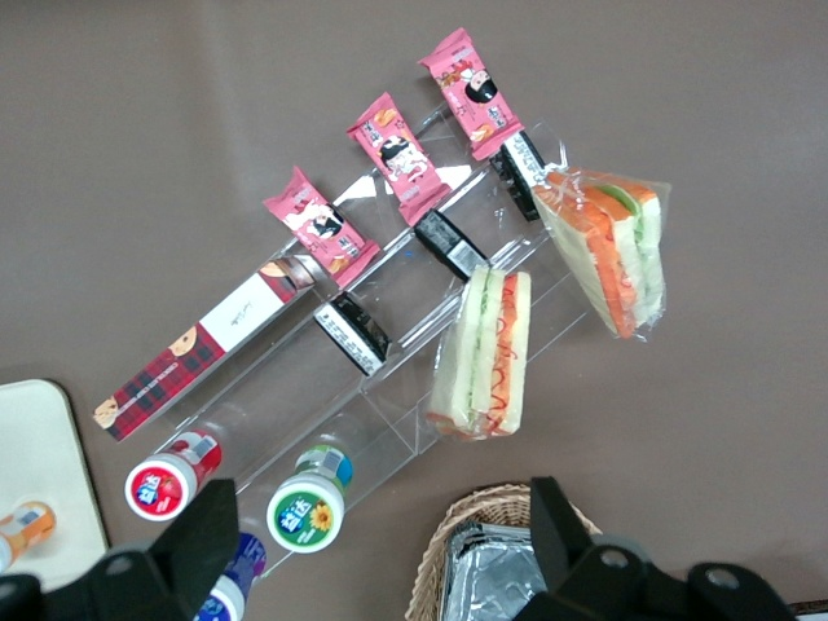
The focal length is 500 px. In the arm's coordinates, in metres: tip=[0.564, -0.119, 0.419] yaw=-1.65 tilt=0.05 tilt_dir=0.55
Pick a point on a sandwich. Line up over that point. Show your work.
Sandwich: pixel (475, 404)
Where the gripper would land: (423, 324)
Offset right in the picture: about 0.040 m
Offset up in the picture: about -0.027 m
Picture right, in the arm's axes = (cos(yaw), sin(yaw)) = (cos(-1.65), sin(-1.65)) = (-0.079, -0.997)
Picture up, in the arm's axes = (-sin(yaw), cos(yaw)) = (0.997, -0.079)
Move = offset right * picture right + offset up * picture up = 0.040 * (-0.079, -0.997) + (-0.027) * (0.997, -0.079) = (-0.030, -0.038) m
Goal = tip + move = (0.564, -0.119) + (-0.030, -0.038) = (0.534, -0.157) m
Length of the move = sqrt((-0.030)^2 + (-0.038)^2) = 0.048 m
Lined up before moving (within 0.02 m)? 0.048 >= 0.02, so no
